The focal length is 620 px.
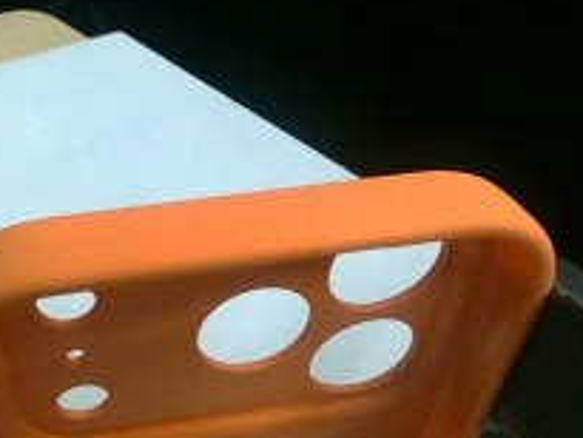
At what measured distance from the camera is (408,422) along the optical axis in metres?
0.102

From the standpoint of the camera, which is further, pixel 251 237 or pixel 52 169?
pixel 52 169

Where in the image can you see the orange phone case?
(254, 359)

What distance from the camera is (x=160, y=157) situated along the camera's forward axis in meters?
0.400

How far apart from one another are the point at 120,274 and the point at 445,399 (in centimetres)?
6.0

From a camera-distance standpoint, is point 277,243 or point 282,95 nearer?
point 277,243

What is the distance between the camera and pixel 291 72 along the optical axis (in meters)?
1.130

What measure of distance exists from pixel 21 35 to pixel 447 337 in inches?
19.95

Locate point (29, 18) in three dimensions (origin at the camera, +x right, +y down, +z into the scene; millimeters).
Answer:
(-234, -182, 525)

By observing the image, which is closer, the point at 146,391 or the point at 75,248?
the point at 75,248

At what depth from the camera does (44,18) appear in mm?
535

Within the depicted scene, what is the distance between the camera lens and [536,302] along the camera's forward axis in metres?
0.082

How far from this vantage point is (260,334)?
319 mm

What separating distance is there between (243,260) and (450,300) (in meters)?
0.037

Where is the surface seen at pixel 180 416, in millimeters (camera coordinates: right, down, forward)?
(-16, 29, 89)

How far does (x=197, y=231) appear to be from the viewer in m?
0.065

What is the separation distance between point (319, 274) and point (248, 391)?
23 mm

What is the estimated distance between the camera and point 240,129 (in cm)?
46.3
